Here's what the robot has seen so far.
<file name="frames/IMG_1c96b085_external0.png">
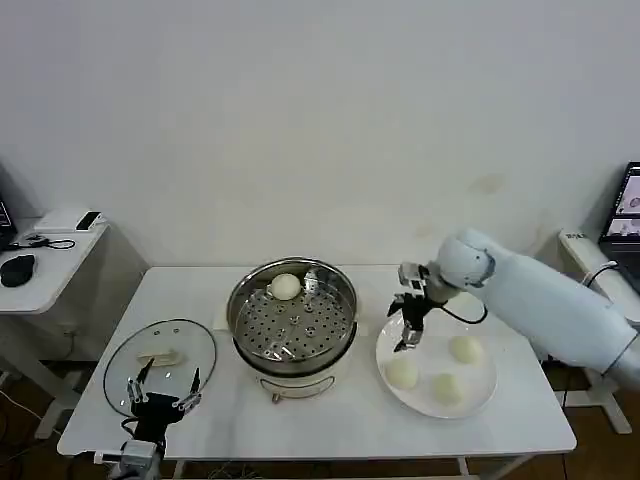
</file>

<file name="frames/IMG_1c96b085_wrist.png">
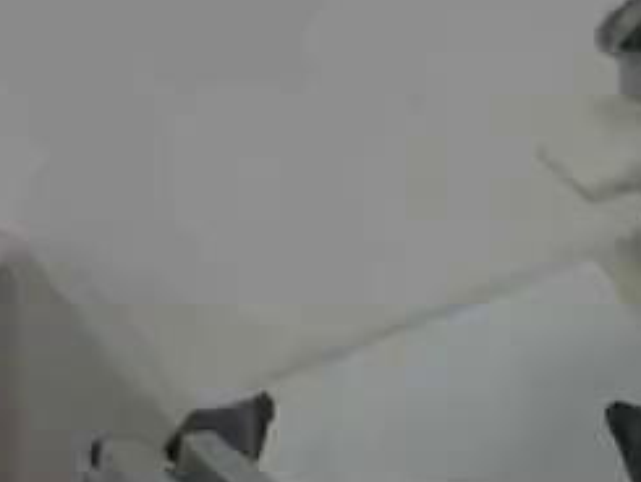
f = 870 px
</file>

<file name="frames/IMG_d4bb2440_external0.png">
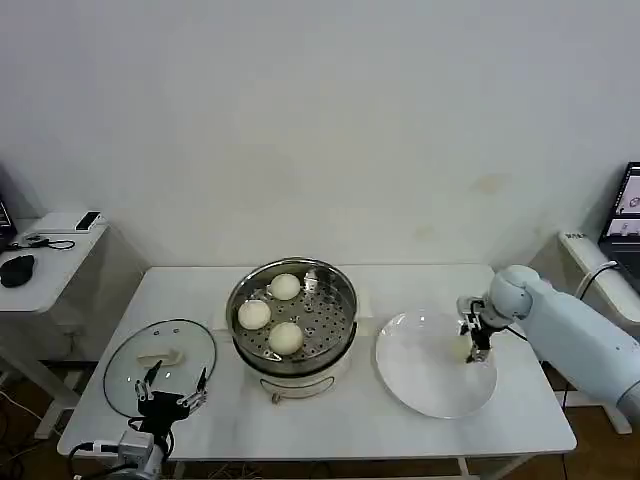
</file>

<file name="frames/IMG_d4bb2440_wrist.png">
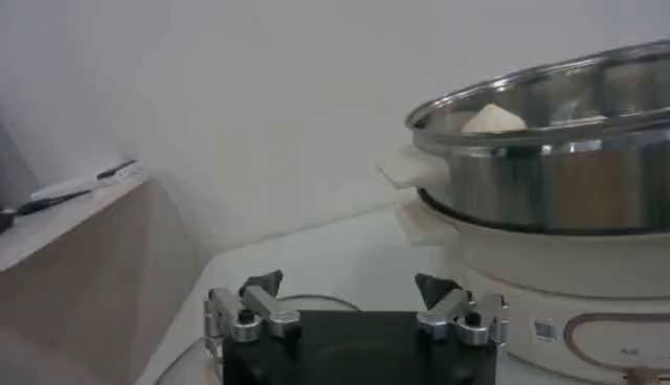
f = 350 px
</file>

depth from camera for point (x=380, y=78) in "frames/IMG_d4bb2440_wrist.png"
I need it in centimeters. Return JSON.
{"result_cm": 62.6}
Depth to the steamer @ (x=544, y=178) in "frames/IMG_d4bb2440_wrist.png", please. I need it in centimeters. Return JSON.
{"result_cm": 21.1}
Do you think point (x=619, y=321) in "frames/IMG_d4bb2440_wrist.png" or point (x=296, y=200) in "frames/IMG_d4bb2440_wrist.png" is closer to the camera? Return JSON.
{"result": "point (x=619, y=321) in \"frames/IMG_d4bb2440_wrist.png\""}
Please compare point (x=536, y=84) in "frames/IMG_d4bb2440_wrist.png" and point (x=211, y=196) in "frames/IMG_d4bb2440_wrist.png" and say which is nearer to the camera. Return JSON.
{"result": "point (x=536, y=84) in \"frames/IMG_d4bb2440_wrist.png\""}
